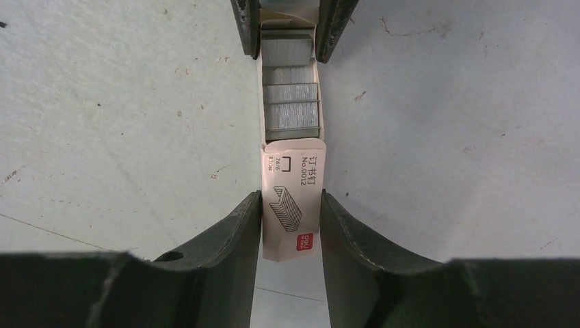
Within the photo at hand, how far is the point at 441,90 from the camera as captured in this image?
0.161 meters

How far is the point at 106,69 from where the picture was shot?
0.125 meters

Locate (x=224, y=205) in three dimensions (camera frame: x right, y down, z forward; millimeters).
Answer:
(-35, 21, 152)

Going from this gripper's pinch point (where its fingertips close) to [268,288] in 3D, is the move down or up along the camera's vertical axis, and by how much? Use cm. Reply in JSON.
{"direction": "down", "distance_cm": 5.5}

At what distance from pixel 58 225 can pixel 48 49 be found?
0.079 m

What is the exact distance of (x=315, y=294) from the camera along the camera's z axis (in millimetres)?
178

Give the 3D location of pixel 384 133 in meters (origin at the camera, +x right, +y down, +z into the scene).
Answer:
(0.050, -0.017, 0.160)

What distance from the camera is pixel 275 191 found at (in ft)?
0.431

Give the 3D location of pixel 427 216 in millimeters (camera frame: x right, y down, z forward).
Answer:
(83, 32, 181)

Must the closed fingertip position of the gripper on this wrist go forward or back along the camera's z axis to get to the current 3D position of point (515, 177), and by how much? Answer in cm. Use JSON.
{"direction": "forward", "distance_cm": 3.8}

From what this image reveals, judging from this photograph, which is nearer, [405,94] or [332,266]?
[332,266]

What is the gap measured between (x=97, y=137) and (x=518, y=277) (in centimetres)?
15.2

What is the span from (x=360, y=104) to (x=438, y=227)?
0.096m

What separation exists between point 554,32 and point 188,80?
20.3 cm

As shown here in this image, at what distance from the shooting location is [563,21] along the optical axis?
0.167 metres

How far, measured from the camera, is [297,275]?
6.74 inches

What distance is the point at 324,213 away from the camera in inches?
4.82

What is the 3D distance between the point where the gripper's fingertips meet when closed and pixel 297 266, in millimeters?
47

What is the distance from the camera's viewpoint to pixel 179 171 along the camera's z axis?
5.61 inches

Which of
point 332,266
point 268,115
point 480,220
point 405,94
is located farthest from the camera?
point 480,220

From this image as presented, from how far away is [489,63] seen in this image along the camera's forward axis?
0.163 metres

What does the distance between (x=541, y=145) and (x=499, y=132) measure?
0.036 meters

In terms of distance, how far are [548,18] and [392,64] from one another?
0.320 feet

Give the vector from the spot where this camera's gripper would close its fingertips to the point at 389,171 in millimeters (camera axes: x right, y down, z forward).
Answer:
(57, -12, 18)

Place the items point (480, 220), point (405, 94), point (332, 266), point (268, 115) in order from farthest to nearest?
point (480, 220)
point (405, 94)
point (268, 115)
point (332, 266)

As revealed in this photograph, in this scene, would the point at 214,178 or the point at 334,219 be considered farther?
the point at 214,178

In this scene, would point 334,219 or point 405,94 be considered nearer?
point 334,219
